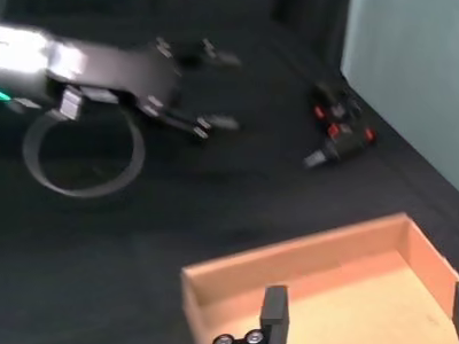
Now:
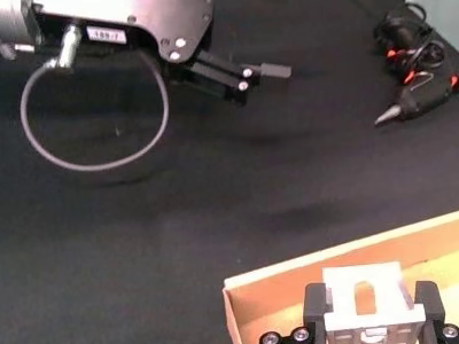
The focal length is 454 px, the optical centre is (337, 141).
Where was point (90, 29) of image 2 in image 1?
[87, 91]
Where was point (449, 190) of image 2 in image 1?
[360, 217]
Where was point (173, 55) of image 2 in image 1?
[150, 111]
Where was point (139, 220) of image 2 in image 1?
[115, 237]
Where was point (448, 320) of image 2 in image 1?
[351, 306]
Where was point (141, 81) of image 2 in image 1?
[115, 132]
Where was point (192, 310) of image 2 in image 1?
[157, 299]
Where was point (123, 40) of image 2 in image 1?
[114, 100]
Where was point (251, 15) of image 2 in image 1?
[207, 80]
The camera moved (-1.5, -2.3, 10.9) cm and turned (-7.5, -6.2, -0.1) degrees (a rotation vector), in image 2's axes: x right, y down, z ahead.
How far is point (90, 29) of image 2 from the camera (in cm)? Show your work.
Match in image 1: (87, 91)
Lens distortion: small
Without the rotation = (87, 91) rotated by (7.5, 6.2, 0.1) degrees = (143, 33)
Parallax in x = 143 - 90 = 53 px
Pixels from centre = 143 - 337 = -194 px
Depth = (focal length * move right - pixels from centre * move ahead) / parallax = (454 * (-1.5) - (-194) * 10.9) / 53 = (-681 - (-2114.6)) / 53 = 1433.6 / 53 = 27.0 cm
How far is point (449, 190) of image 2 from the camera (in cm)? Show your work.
Match in image 1: (360, 217)
Lens distortion: small
Without the rotation = (360, 217) rotated by (7.5, 6.2, 0.1) degrees = (409, 157)
Parallax in x = 409 - 449 = -40 px
Pixels from centre = 409 - 337 = 72 px
Depth = (focal length * move right - pixels from centre * move ahead) / parallax = (454 * (-1.5) - 72 * 10.9) / (-40) = (-681 - 784.8) / (-40) = -1465.8 / (-40) = 36.6 cm
